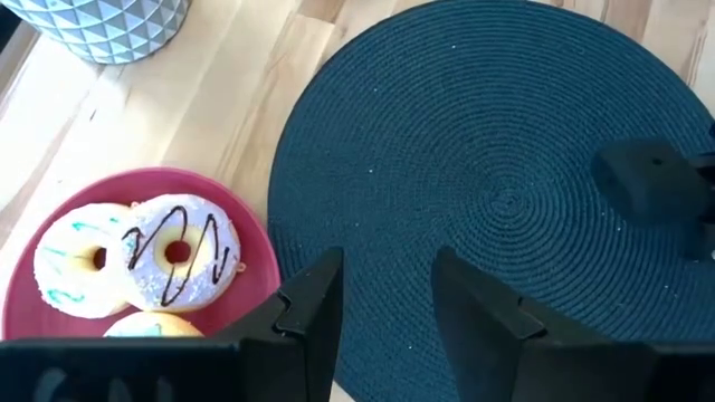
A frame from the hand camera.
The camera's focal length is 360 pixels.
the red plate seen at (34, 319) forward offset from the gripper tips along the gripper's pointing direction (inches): 4.7
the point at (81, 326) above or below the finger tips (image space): below
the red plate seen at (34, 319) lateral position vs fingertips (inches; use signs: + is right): -9.8
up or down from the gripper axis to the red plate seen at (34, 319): down
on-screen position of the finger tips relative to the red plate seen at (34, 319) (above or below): above
